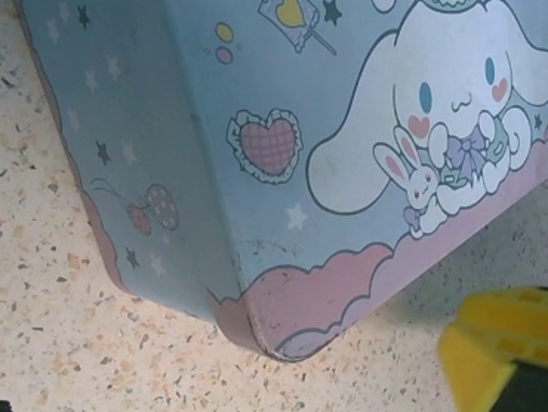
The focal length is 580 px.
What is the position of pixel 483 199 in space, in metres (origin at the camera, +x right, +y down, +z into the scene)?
(0.065, -0.002, 0.176)

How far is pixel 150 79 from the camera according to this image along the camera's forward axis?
0.117m

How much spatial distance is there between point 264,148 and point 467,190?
78mm

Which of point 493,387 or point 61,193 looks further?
point 493,387

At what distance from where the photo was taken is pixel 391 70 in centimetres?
14.5

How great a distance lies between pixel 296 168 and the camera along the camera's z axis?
126mm

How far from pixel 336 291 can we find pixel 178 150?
5.0 centimetres

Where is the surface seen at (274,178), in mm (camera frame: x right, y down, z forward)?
(0, -6, 123)

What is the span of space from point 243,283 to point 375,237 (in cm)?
4.1

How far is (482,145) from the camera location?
0.174 m

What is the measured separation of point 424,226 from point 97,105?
9.1 centimetres

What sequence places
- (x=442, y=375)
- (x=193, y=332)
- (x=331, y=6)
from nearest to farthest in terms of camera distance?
(x=331, y=6)
(x=193, y=332)
(x=442, y=375)

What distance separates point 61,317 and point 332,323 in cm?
8.3

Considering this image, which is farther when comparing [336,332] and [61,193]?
[61,193]

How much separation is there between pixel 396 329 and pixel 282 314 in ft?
0.534

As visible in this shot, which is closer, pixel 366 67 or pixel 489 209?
pixel 366 67

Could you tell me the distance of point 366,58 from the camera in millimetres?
138

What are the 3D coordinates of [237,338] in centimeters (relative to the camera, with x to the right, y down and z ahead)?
(-0.8, 3.0, 12.9)

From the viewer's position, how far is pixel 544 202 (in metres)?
0.371

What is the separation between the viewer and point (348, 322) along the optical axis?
0.457 ft

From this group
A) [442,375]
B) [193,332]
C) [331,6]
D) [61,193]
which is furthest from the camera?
[442,375]

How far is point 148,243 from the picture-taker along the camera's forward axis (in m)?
0.146

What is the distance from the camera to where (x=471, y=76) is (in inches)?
6.62
